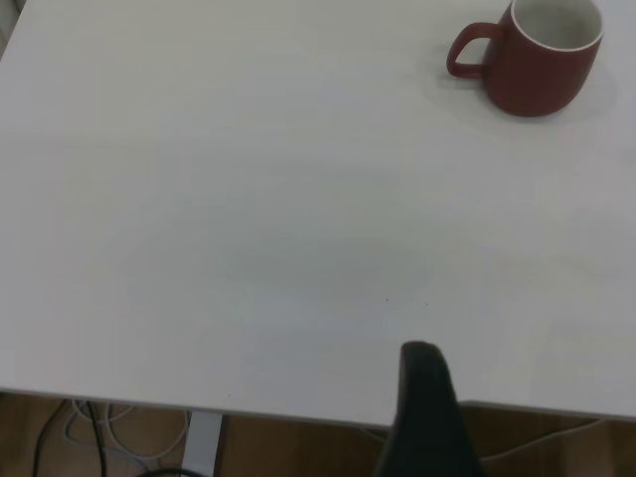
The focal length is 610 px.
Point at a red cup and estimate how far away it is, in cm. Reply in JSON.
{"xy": [551, 77], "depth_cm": 50.2}
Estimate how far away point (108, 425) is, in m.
1.33
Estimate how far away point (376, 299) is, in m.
0.48
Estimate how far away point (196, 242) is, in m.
0.49
